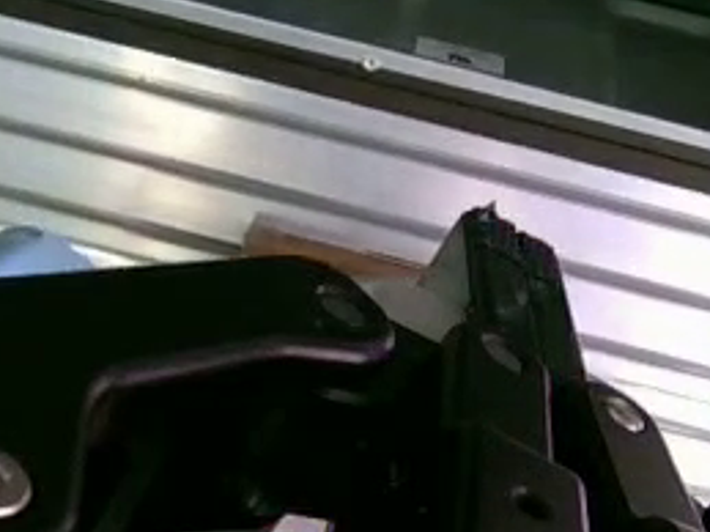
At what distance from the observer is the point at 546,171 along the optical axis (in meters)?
0.521

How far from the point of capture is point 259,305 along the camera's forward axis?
11.0 cm

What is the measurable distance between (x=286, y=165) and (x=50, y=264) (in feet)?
0.588

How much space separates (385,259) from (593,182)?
11.2 centimetres

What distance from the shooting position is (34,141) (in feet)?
1.851

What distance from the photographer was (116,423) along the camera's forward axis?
0.094 m

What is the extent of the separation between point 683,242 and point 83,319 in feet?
1.534

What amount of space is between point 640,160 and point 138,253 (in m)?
0.333

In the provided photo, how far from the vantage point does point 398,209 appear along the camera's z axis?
0.545 metres

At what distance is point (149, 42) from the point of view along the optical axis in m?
0.335

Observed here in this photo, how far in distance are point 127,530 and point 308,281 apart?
1.29 inches

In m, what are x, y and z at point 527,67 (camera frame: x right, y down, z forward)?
(0.057, -0.065, 0.364)

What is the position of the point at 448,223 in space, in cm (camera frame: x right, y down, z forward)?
(4.7, -2.0, 54.4)

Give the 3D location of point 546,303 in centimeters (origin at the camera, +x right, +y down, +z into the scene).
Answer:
(2.6, 0.5, 14.6)

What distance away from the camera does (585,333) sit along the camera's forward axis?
1.842ft

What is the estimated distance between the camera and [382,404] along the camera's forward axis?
0.115 m

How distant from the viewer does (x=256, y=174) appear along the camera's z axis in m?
0.550

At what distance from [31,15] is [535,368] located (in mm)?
260
